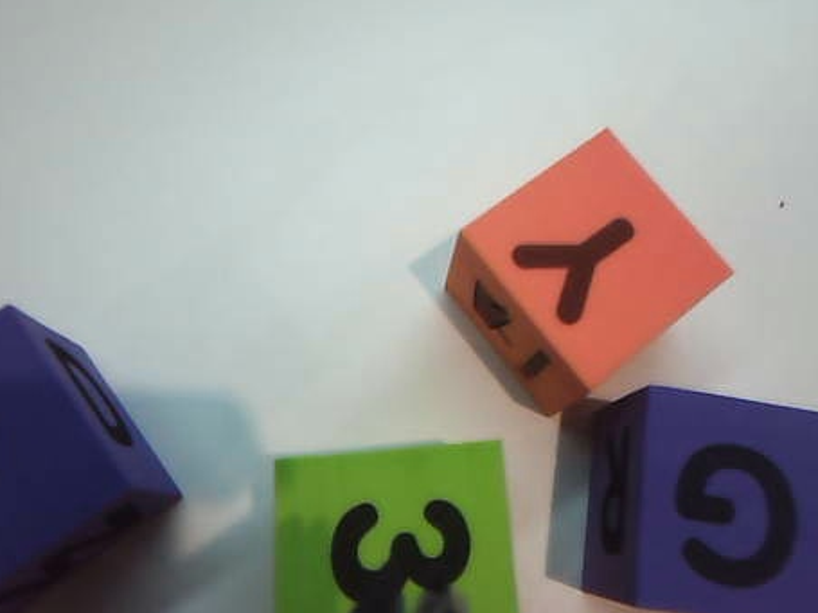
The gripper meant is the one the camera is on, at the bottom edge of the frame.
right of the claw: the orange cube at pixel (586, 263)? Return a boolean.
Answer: true
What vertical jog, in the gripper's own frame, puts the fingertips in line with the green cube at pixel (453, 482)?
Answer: For the arm to point straight at the green cube at pixel (453, 482), its up/down shift in the tool frame is 5.0 centimeters down.
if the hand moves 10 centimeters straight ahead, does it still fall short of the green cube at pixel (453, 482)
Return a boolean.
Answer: false
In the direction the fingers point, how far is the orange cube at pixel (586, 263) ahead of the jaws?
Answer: The orange cube at pixel (586, 263) is 11.3 centimeters ahead.
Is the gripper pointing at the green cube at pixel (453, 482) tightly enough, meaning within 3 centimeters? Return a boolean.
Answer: false
